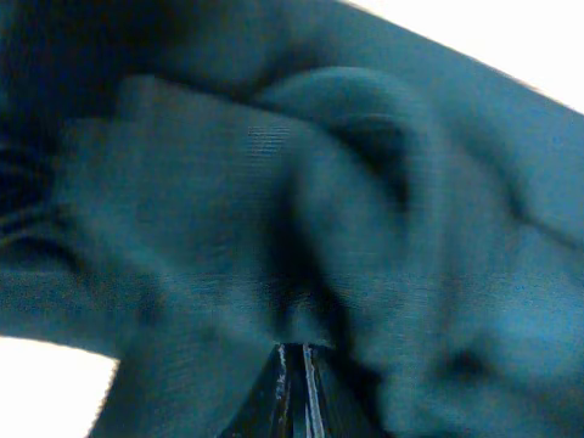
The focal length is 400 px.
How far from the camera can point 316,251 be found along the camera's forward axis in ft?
0.376

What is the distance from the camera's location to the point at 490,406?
0.383 ft

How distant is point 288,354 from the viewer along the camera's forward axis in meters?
0.084

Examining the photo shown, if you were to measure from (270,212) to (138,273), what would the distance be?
5.1cm

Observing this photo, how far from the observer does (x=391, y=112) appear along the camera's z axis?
0.350 feet

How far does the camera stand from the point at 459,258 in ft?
0.353

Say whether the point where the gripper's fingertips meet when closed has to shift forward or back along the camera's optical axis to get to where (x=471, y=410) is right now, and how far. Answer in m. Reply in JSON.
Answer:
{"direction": "forward", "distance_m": 0.022}

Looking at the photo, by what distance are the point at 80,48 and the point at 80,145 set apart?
0.095 ft

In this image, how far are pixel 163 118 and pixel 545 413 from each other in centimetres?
14.5

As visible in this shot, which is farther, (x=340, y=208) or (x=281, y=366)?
(x=340, y=208)

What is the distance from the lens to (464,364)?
116 mm

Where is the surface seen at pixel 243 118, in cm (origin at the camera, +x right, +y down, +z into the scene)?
(-1.4, -2.9, 11.4)

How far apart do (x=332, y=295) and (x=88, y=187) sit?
3.27 inches

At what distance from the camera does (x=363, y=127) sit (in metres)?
0.111

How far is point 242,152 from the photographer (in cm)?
11.5

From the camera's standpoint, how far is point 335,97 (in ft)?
0.360

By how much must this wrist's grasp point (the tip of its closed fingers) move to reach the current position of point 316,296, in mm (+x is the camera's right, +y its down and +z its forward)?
(4, -12, 22)

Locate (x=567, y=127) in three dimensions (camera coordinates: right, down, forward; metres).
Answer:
(0.076, -0.025, 0.105)

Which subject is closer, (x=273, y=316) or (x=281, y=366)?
(x=281, y=366)

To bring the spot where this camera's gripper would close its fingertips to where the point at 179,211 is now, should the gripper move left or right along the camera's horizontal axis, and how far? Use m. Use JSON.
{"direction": "left", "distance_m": 0.037}

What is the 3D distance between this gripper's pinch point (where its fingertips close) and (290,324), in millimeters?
24

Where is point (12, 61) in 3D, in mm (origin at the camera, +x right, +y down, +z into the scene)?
(-84, -48, 121)

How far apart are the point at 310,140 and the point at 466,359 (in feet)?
0.261

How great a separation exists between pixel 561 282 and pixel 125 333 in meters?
0.143
